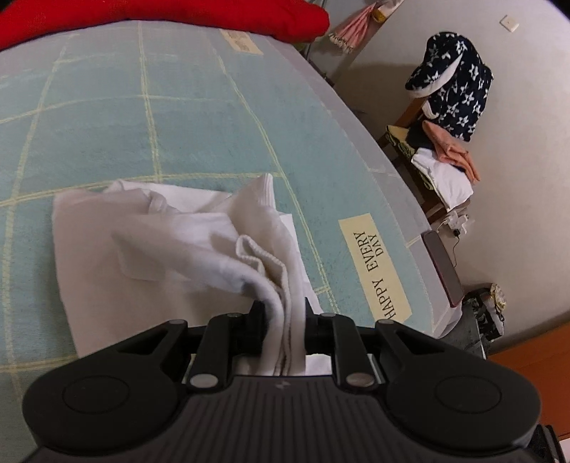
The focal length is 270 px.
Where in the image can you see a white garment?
(185, 246)

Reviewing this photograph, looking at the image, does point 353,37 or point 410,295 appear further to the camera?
point 353,37

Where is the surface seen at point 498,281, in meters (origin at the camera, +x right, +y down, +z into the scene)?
(1.212, 0.244, 1.118)

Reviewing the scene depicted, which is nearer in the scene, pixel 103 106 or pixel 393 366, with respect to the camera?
pixel 393 366

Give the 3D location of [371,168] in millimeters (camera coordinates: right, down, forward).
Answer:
(173, -137, 488)

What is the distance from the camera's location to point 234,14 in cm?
49.3

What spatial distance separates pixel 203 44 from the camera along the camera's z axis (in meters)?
0.444

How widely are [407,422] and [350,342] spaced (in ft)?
0.131

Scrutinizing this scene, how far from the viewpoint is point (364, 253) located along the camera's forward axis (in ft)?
1.156

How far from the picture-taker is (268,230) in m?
0.151

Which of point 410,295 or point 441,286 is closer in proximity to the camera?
point 410,295

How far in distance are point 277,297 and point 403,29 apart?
1952 mm

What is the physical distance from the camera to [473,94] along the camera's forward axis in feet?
2.630

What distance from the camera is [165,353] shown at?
0.233 ft

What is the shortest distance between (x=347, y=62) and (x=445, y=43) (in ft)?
3.911

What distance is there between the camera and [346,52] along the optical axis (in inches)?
66.91

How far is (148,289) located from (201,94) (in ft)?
1.035

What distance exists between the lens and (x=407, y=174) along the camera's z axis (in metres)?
0.988

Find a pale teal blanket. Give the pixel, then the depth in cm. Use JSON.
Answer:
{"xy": [107, 118], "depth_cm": 25.4}
